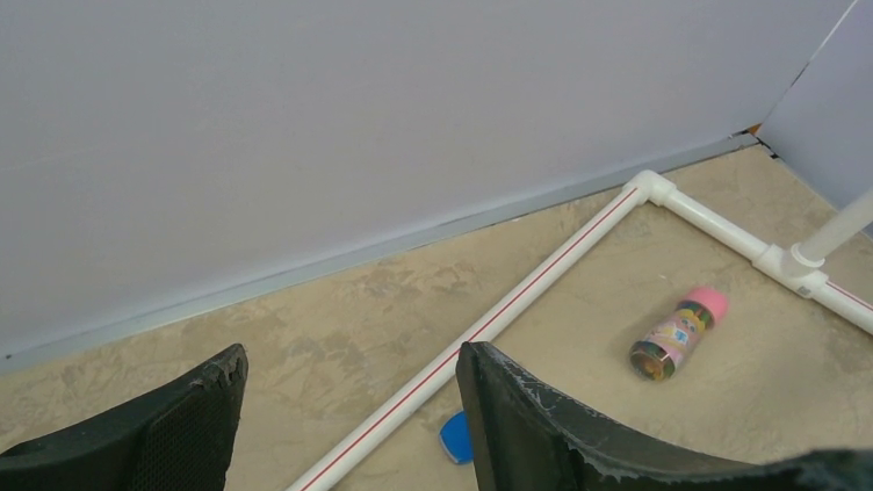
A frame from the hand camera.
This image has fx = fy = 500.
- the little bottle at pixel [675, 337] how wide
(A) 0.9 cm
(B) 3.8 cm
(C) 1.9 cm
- (B) 3.8 cm
